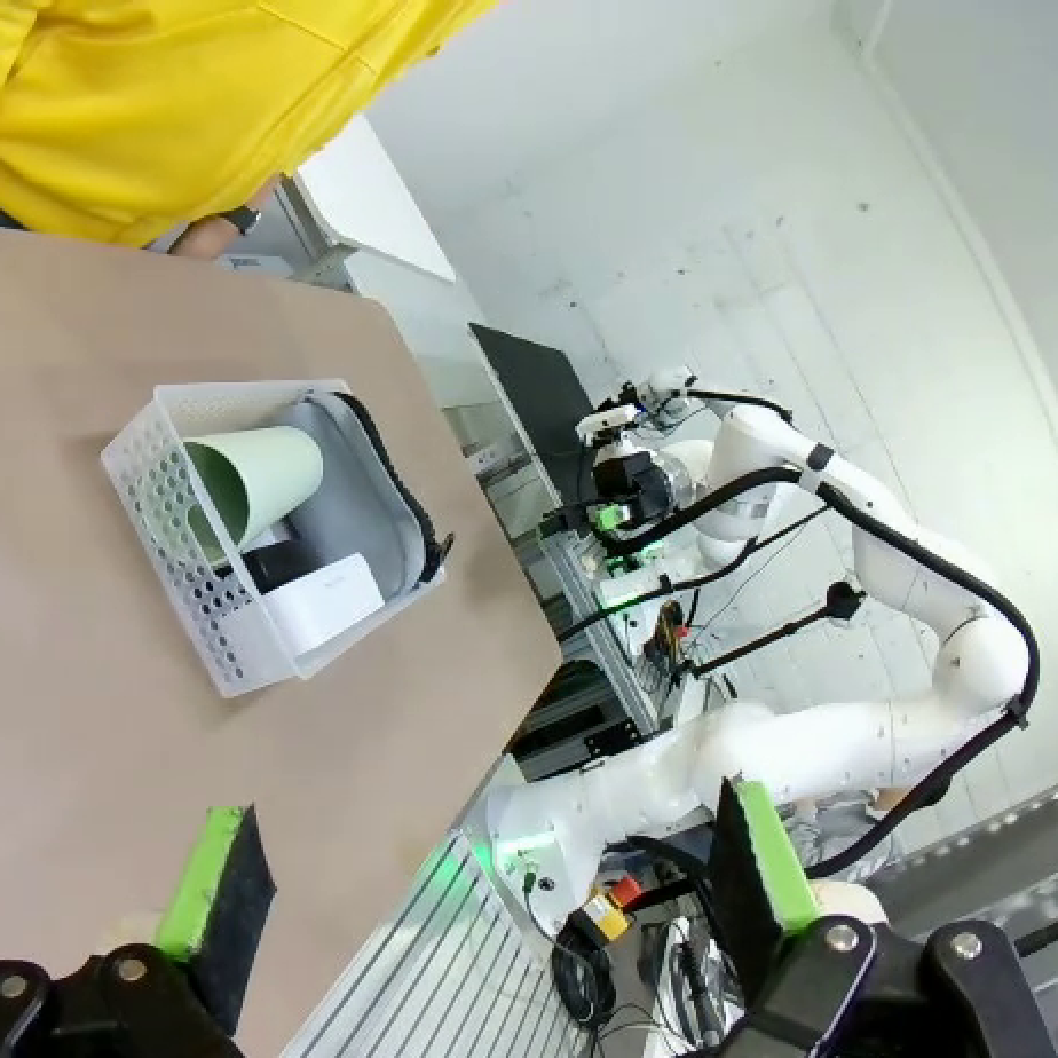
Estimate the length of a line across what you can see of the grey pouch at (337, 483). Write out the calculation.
Actual size ≈ 18.5 cm
Edges: (292, 406), (402, 594)
Size in the image = √((402 − 292)² + (594 − 406)²) = 218 px
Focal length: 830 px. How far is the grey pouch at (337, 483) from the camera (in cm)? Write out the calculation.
Distance from the camera = focal length × actual size ÷ size in the image = 830 × 18.5 ÷ 218 = 70.4 cm
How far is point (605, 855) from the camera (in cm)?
108.1
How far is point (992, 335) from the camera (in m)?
2.329
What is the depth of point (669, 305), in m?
2.776
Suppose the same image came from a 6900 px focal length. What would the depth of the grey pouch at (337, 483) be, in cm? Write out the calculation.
Distance from the camera = focal length × actual size ÷ size in the image = 6900 × 18.5 ÷ 218 = 585.6 cm
